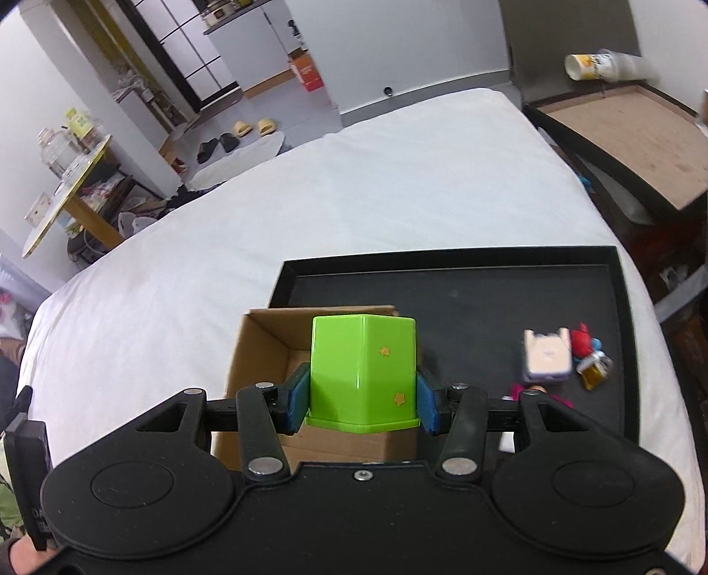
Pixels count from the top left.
Camera distance of the surface at column 367, row 129 in centimetres? Tell me briefly.
Close to 60.0 centimeters.

The surface at column 252, row 377: more than 20 centimeters from the lens or not? Reply YES or NO.
YES.

Estimate how far the surface at column 601, row 201 lies from the surface at column 367, row 129 in the physical scene. I need it in centimetres. Tell me briefly.
Looks like 45.0 centimeters.

